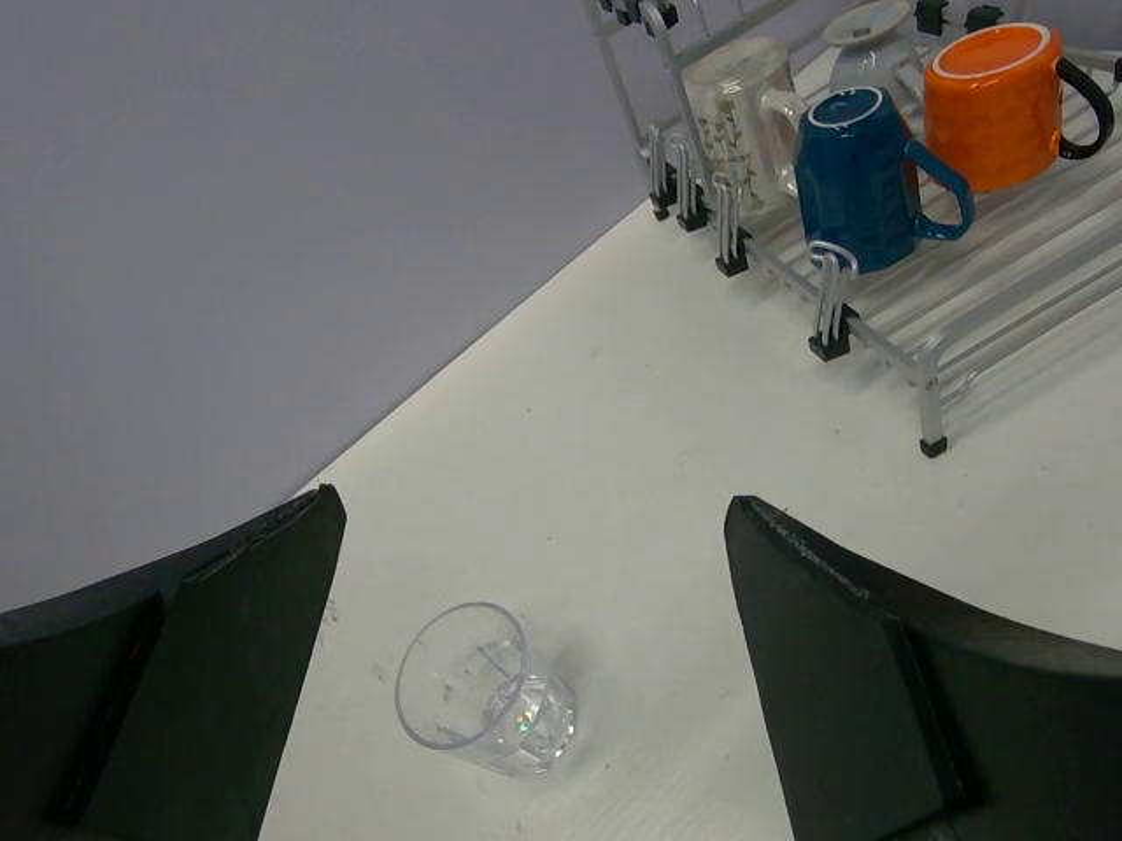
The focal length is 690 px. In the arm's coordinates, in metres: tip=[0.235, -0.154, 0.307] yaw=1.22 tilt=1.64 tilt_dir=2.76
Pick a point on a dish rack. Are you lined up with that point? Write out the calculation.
Dish rack: pixel (1000, 298)
Spot straight below the gripper: (781, 836)
Error right in the picture ≈ 0.192 m
Error up in the picture ≈ 0.235 m
Picture right, in the arm's axes = (cos(yaw), sin(yaw)) = (cos(1.22), sin(1.22)) = (0.344, 0.939)
Picture up, in the arm's axes = (-sin(yaw), cos(yaw)) = (-0.939, 0.344)
Move = error right × picture right + error up × picture up = 0.192 × (0.344, 0.939) + 0.235 × (-0.939, 0.344) = (-0.155, 0.261) m
New position = tip + move = (0.235, -0.154) + (-0.155, 0.261) = (0.080, 0.107) m
Length of the move = √((-0.155)² + 0.261²) = 0.304 m
Lined up (within 0.02 m)? 0.304 ≥ 0.02, so no
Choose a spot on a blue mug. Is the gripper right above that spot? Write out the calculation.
Blue mug: pixel (859, 156)
Spot straight below the gripper: (781, 836)
Error right in the picture ≈ 0.151 m
Error up in the picture ≈ 0.347 m
Picture right, in the arm's axes = (cos(yaw), sin(yaw)) = (cos(1.22), sin(1.22)) = (0.344, 0.939)
Picture up, in the arm's axes = (-sin(yaw), cos(yaw)) = (-0.939, 0.344)
Move = error right × picture right + error up × picture up = 0.151 × (0.344, 0.939) + 0.347 × (-0.939, 0.344) = (-0.274, 0.261) m
New position = tip + move = (0.235, -0.154) + (-0.274, 0.261) = (-0.039, 0.107) m
Length of the move = √((-0.274)² + 0.261²) = 0.378 m
Lined up (within 0.02 m)? 0.378 ≥ 0.02, so no
